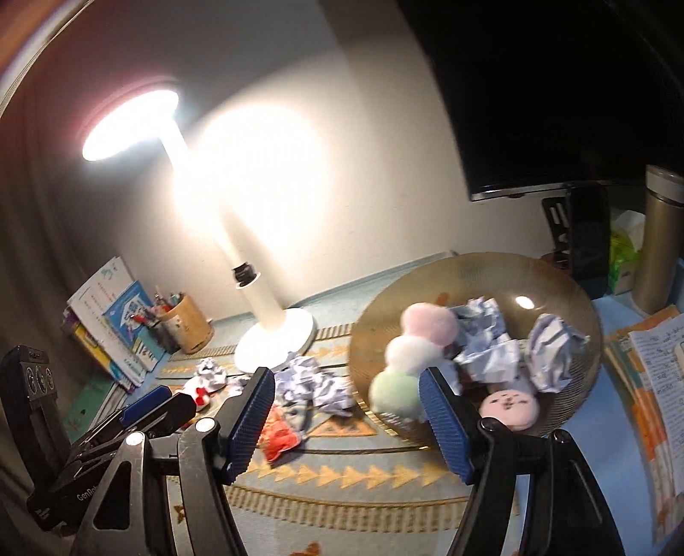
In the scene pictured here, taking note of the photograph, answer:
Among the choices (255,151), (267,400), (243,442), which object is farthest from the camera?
(255,151)

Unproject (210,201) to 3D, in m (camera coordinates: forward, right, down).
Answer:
(0.346, -0.208, -0.158)

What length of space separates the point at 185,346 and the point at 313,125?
0.53m

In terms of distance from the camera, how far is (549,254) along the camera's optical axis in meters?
0.36

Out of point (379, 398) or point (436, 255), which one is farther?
point (436, 255)

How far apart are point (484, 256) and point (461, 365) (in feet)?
0.58

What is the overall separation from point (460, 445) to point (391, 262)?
1.271 ft

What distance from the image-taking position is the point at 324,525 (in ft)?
0.61

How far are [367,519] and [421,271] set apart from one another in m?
0.30

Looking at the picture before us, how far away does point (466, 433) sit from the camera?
71mm

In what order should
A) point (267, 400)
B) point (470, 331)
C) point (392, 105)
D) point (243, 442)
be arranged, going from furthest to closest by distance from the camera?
point (392, 105) > point (470, 331) > point (267, 400) > point (243, 442)

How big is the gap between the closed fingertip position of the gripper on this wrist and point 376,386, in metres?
0.09

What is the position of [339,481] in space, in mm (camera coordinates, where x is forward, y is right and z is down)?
(222, -6, 179)

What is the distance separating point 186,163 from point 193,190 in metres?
0.04

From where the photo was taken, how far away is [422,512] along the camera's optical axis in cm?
16.9

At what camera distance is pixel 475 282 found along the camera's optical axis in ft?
1.08

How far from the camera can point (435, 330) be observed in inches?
8.83

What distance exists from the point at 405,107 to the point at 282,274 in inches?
14.16

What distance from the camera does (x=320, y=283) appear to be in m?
0.49

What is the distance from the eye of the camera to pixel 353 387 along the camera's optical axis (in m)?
0.23

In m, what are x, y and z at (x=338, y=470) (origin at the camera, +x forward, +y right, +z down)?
(0.234, -0.007, 0.172)

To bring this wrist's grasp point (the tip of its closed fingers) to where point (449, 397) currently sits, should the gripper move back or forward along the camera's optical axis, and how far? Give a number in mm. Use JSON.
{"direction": "back", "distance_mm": 39}

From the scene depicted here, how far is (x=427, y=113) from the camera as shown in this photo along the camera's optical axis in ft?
0.94

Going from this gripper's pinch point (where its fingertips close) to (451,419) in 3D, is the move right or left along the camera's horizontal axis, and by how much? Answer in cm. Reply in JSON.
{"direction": "right", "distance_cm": 3.6}

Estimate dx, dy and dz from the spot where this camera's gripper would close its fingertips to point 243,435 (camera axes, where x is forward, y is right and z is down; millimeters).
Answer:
(-51, -36, 9)

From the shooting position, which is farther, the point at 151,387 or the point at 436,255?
the point at 151,387

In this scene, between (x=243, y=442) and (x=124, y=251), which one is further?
(x=124, y=251)
